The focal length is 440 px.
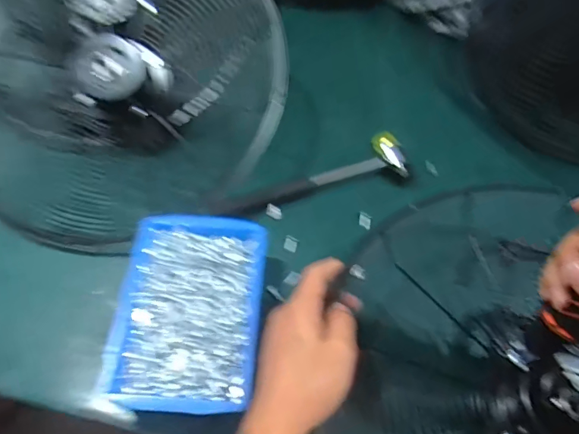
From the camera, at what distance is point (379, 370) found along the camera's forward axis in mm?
418

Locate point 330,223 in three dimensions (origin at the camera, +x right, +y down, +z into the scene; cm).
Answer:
(5.3, 0.8, 56.6)

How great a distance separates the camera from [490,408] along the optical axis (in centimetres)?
39.9

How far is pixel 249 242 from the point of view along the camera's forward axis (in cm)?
49.3

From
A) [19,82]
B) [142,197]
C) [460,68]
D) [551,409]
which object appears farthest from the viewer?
[460,68]

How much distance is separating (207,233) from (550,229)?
0.504 metres

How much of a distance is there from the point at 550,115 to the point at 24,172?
735mm

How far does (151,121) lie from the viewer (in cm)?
58.4

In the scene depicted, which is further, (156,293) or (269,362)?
(156,293)

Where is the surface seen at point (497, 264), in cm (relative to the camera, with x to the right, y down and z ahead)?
(23.3, 5.3, 48.6)

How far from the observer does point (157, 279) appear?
18.34 inches

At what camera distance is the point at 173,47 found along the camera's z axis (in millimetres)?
633

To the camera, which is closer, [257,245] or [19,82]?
[257,245]

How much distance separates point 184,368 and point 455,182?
0.409 m

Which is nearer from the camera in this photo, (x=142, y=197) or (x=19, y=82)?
(x=142, y=197)

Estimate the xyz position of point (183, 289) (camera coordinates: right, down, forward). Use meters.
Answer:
(-0.114, 0.078, 0.469)

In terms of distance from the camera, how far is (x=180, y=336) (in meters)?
0.441

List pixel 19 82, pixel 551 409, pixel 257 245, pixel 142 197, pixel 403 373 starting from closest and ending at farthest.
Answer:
pixel 551 409 → pixel 403 373 → pixel 257 245 → pixel 142 197 → pixel 19 82

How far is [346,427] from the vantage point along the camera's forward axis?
0.375 m

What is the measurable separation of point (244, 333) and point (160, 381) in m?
0.091

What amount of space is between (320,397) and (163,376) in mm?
174

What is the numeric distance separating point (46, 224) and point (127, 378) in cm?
26.3

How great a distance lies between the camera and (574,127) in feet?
1.870
